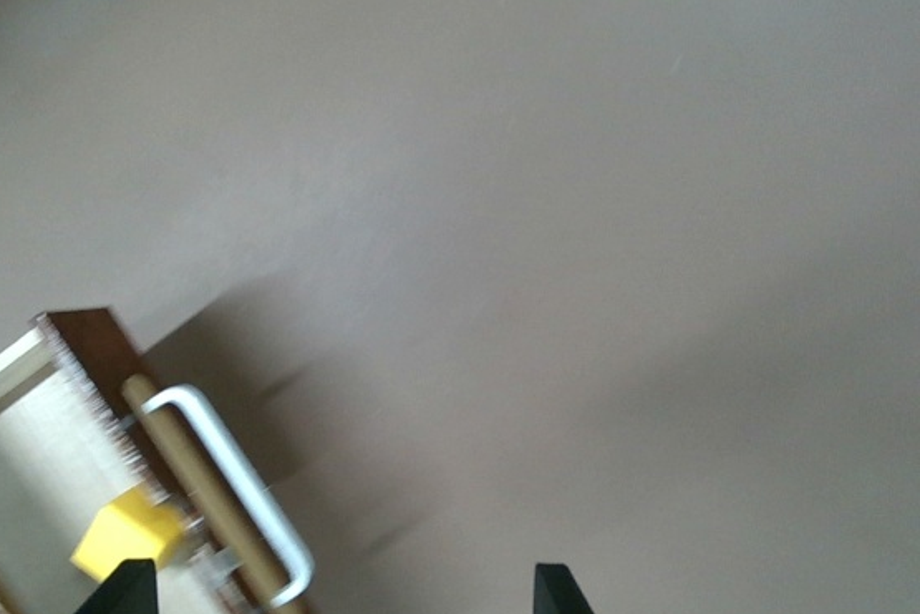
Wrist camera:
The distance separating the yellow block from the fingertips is 319 millimetres.
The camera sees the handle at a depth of 432 millimetres.
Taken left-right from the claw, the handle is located 127 millimetres to the left.
